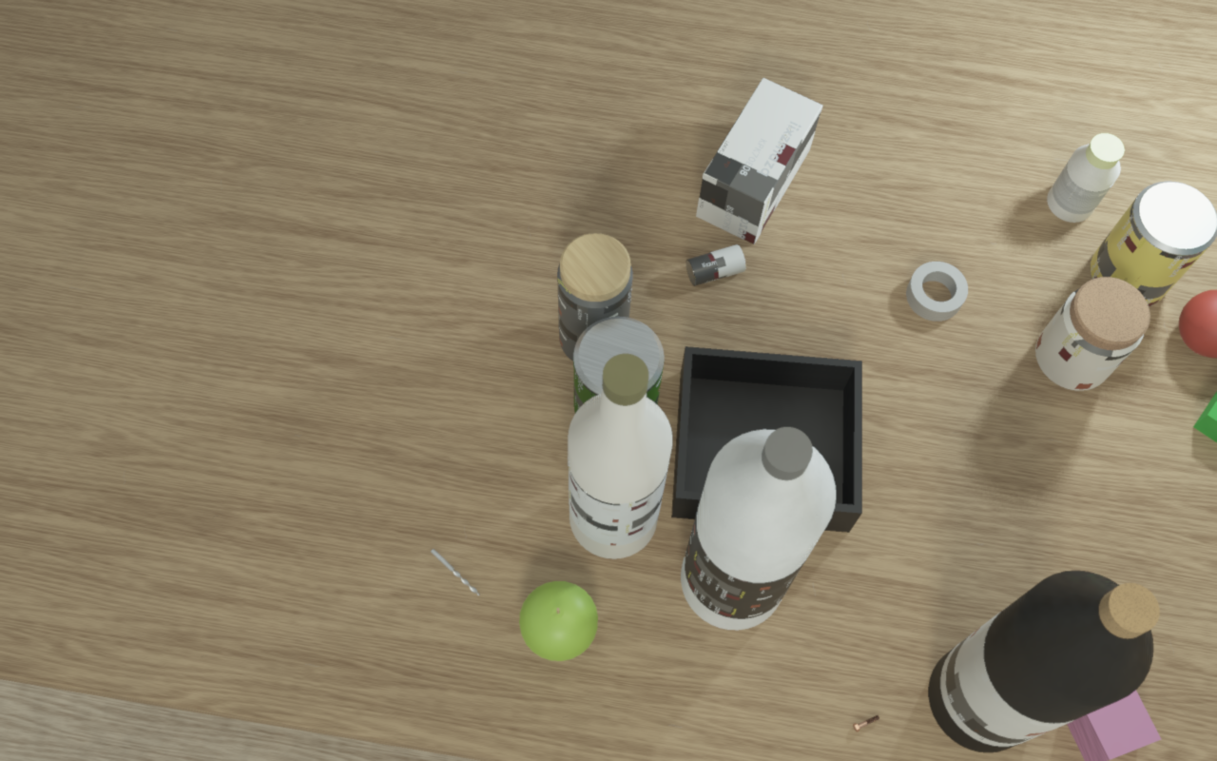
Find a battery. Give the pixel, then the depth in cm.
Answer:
(715, 265), 116.7 cm

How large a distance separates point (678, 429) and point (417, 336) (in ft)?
0.838

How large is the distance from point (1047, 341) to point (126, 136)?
0.889m

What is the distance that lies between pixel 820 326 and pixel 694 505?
0.227 metres

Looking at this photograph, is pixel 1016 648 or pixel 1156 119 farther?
pixel 1156 119

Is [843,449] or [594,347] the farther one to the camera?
[843,449]

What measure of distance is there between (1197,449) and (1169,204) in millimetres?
219

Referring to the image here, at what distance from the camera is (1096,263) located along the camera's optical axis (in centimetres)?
118.2

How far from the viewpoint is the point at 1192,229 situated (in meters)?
1.095

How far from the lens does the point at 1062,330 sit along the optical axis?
109.7 cm

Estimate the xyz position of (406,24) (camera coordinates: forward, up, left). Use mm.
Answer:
(1299, 364, 207)

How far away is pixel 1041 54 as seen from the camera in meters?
1.302

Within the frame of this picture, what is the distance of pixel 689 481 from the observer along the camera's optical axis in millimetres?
1106

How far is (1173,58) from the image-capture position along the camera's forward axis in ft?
4.279

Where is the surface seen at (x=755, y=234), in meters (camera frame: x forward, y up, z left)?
(1.188, 0.136, -0.137)

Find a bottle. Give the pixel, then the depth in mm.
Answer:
[756,526], 833 mm

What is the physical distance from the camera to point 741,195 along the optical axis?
1145mm

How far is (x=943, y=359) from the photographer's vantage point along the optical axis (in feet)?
3.812

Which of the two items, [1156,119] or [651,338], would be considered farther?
[1156,119]
